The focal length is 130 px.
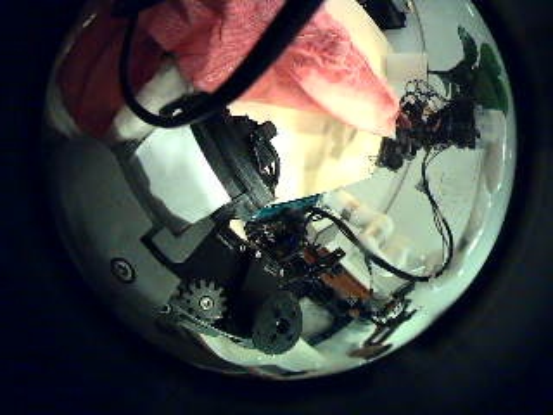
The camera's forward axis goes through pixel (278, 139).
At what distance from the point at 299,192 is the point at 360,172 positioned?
38.1 centimetres

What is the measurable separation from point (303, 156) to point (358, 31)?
0.485m

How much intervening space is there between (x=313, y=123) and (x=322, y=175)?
19.4cm

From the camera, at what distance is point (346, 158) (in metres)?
0.470

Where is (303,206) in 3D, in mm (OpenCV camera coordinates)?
(103, 277, 505)

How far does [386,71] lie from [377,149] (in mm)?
412

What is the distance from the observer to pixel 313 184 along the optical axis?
0.419 meters

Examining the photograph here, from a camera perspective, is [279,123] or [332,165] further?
[332,165]

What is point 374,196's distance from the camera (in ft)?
3.346

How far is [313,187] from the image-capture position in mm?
425

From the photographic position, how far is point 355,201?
0.446 m

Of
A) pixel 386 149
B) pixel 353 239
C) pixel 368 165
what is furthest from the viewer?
pixel 368 165

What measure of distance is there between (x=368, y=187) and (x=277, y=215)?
1104 millimetres

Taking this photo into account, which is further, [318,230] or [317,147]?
[318,230]

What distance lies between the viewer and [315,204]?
1.778 feet

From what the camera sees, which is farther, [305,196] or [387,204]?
[387,204]

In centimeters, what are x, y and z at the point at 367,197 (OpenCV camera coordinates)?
(88.6, 57.8, 108.1)

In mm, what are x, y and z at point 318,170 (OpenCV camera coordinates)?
(131, 98, 410)

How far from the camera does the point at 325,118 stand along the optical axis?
357 millimetres

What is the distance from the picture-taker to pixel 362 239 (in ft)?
0.998

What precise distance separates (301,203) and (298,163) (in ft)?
0.774

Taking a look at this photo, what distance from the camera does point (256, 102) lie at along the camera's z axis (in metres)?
0.256

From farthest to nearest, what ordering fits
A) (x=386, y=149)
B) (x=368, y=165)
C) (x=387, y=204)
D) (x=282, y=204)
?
(x=387, y=204) → (x=368, y=165) → (x=282, y=204) → (x=386, y=149)
